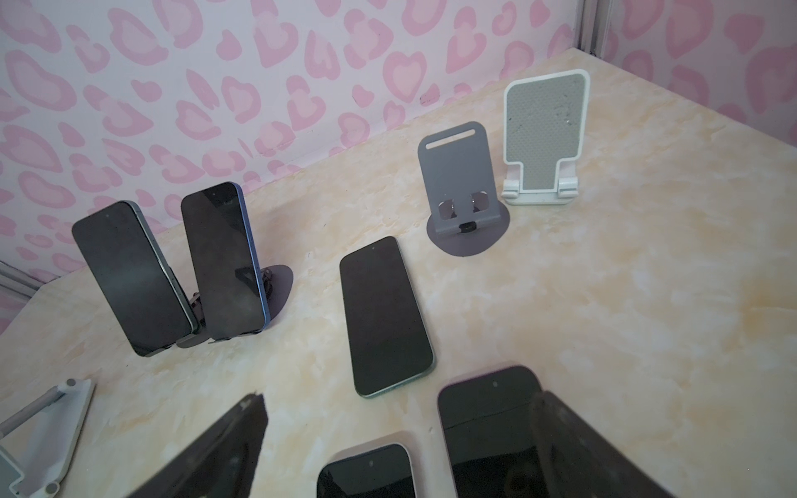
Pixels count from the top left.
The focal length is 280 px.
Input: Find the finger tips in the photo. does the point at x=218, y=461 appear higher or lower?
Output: In the photo, the point at x=218, y=461 appears lower than the finger tips.
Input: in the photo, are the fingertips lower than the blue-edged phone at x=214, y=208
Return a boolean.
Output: True.
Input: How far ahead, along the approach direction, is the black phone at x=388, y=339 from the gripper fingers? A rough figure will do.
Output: Looks like 12 cm.
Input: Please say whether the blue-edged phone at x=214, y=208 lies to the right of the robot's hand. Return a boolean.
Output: false
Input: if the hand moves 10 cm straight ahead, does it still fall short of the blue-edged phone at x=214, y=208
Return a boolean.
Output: true
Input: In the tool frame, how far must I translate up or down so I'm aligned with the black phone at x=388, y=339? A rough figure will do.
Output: Move 9 cm down.
